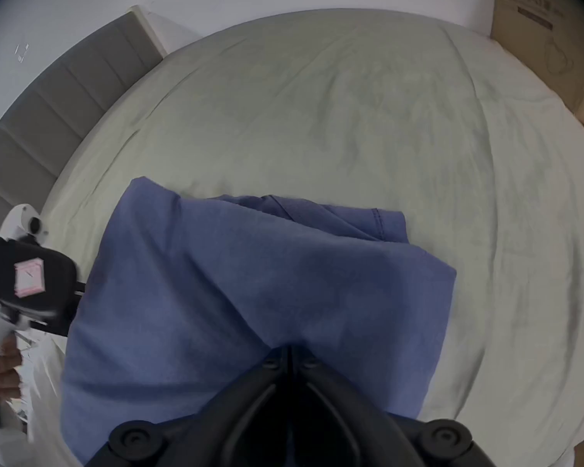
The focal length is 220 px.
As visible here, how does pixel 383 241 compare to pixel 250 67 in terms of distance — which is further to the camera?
pixel 250 67

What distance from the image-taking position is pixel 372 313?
0.348ft

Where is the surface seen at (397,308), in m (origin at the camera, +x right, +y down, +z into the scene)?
(0.056, 0.039, 0.103)

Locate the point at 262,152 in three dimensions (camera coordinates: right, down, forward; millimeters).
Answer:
(-24, -68, 177)

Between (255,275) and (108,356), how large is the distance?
0.548 ft

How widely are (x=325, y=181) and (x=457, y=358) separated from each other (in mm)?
140

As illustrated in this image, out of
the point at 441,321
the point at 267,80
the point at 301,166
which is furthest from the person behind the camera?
the point at 267,80

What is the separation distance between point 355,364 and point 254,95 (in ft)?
0.92

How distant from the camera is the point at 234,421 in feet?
0.15

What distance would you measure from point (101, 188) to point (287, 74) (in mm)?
306

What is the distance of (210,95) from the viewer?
0.865ft

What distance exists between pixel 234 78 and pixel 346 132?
227mm

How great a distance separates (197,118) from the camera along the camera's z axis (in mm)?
238

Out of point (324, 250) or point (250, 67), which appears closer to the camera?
point (324, 250)

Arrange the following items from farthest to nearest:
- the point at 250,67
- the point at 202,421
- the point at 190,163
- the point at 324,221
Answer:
the point at 250,67
the point at 190,163
the point at 324,221
the point at 202,421

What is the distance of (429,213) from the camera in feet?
0.41

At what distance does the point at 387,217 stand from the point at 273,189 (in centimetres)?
8.1

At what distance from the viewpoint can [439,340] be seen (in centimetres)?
9.2

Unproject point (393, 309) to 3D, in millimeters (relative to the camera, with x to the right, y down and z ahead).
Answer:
(54, 39, 103)

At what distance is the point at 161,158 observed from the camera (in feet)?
0.71

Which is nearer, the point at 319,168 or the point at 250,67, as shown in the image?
the point at 319,168

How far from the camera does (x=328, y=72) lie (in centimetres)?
22.5

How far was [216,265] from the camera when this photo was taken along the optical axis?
0.466 feet
